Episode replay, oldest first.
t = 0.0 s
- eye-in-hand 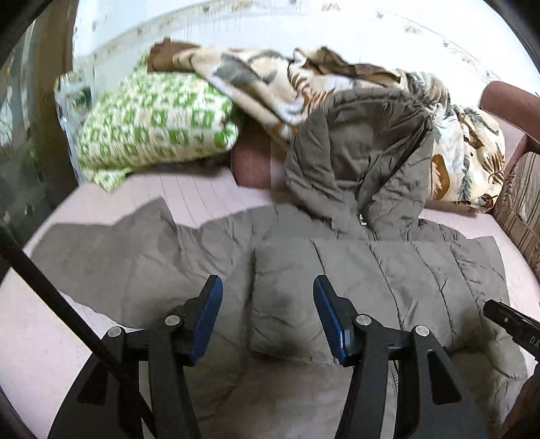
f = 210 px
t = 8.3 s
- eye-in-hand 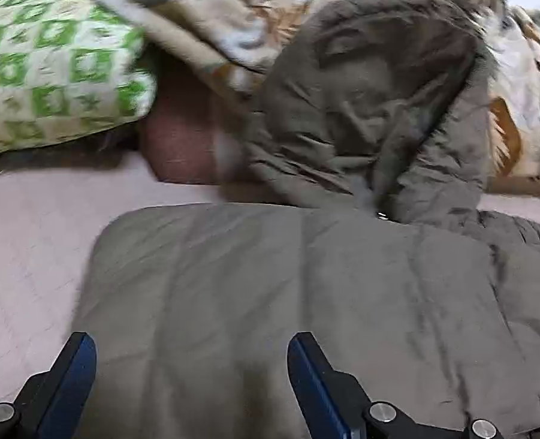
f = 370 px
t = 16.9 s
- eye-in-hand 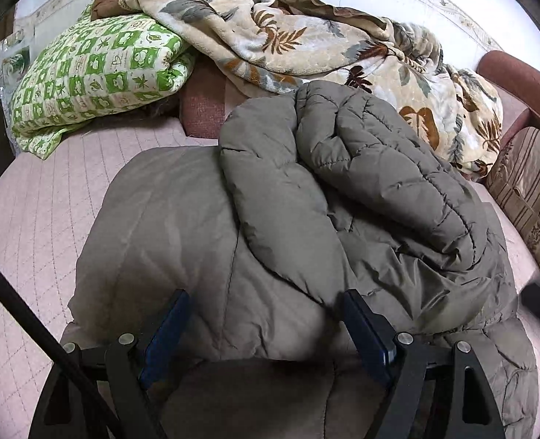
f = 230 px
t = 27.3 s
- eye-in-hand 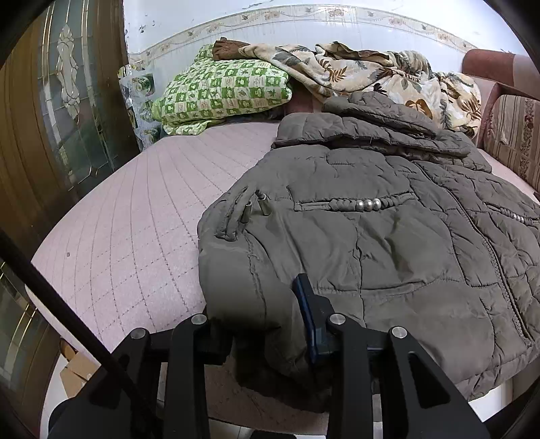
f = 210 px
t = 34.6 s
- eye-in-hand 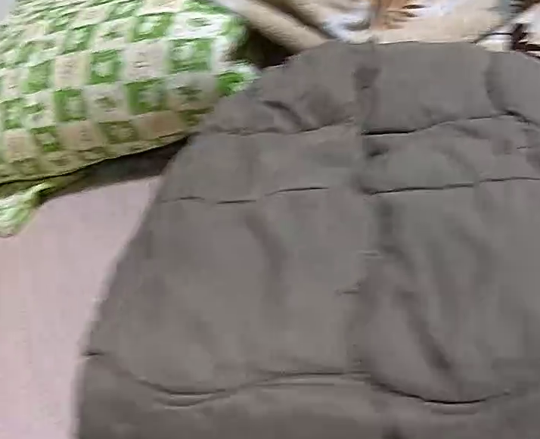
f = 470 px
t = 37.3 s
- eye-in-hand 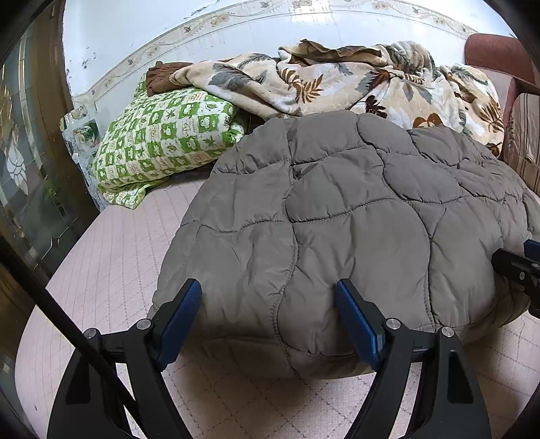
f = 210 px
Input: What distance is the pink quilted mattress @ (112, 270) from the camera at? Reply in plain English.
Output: Looks like 29.5 cm.
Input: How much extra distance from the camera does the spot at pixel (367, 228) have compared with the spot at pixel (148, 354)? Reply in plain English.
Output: About 7.9 cm further away.
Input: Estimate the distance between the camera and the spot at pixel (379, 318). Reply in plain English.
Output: Approximately 7.5 cm.
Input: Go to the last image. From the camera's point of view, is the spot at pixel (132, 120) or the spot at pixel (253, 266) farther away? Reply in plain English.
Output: Farther: the spot at pixel (132, 120)
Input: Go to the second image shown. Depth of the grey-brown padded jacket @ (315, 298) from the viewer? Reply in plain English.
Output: That's 18.6 cm.
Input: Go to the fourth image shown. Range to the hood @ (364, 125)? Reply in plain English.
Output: It's roughly 30.5 cm from the lens.
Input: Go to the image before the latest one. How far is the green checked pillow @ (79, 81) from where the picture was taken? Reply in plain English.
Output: 46.7 cm, roughly.
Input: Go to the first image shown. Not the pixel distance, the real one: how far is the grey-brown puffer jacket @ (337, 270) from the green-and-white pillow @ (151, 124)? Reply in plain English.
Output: Somewhere around 40.8 cm.
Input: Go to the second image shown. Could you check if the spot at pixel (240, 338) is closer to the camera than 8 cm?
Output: no
